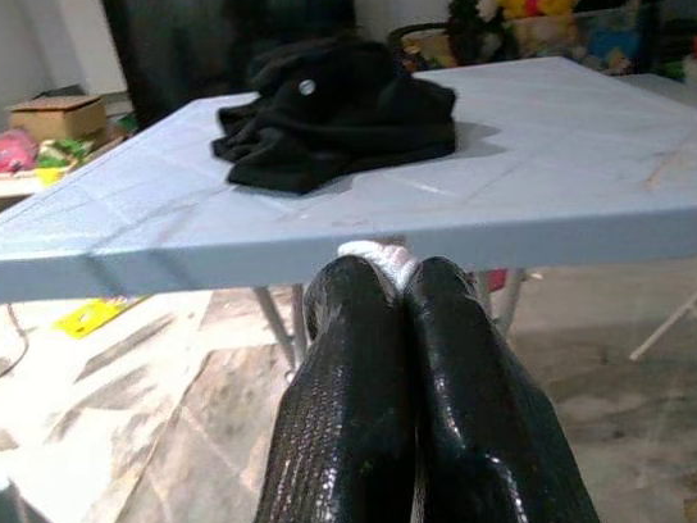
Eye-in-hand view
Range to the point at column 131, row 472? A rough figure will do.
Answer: 110 cm
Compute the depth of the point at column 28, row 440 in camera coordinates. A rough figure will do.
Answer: 121 cm
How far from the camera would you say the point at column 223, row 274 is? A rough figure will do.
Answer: 41 cm
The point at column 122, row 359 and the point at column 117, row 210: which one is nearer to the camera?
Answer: The point at column 117, row 210
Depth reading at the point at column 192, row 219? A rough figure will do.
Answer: 44 cm
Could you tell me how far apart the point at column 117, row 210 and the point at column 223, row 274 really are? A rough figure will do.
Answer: 15 cm
